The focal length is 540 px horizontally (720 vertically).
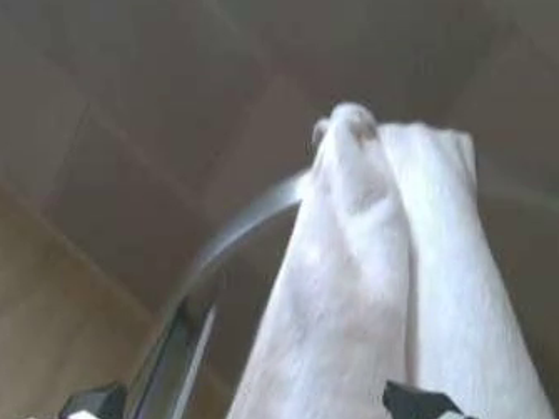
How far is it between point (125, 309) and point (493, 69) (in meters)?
0.900

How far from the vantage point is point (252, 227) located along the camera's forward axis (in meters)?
0.764

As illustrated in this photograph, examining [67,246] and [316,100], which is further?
[67,246]

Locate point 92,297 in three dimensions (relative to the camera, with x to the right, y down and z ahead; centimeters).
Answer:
(-45.0, 15.7, 126.6)

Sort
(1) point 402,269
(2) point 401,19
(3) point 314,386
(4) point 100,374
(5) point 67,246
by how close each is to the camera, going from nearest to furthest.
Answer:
(3) point 314,386
(1) point 402,269
(2) point 401,19
(4) point 100,374
(5) point 67,246

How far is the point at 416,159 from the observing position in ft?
1.826

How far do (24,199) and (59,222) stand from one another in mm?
96

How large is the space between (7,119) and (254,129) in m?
0.583

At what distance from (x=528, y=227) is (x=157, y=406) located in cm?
76.6

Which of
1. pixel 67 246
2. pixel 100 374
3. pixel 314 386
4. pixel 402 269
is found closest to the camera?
pixel 314 386

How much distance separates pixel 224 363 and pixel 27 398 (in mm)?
476

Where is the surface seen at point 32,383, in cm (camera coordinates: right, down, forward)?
(-50.0, 26.2, 105.2)

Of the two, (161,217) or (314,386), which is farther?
(161,217)

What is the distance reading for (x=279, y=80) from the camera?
1.086 metres

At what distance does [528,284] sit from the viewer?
44.53 inches

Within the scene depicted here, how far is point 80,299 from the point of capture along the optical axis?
1244 mm

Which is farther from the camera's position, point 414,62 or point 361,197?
point 414,62

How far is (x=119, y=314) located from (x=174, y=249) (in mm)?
192

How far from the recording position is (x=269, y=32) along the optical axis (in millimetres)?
1055

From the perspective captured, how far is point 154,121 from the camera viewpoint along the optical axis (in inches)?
45.40

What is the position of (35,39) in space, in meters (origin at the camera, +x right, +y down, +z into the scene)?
(-0.525, -0.276, 1.125)

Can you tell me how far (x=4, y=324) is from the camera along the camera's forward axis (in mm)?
1082

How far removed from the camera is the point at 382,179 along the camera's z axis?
485 mm
